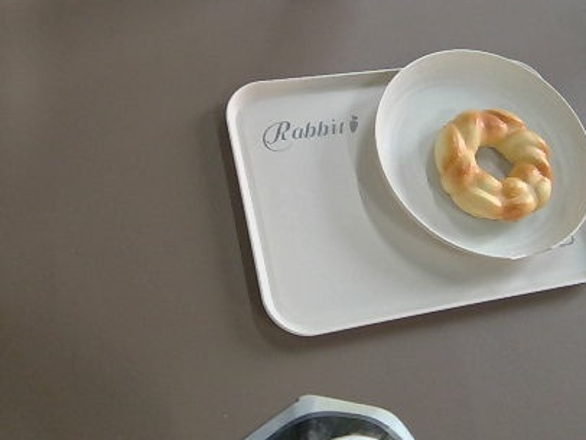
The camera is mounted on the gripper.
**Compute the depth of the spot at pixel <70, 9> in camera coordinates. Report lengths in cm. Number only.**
57.0

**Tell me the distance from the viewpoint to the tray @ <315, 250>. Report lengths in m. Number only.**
0.523

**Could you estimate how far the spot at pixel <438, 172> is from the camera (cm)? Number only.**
56.8

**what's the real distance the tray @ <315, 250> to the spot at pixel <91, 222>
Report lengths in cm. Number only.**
17.0

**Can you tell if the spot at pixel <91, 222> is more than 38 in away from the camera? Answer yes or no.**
No

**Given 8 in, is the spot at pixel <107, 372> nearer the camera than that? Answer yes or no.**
No

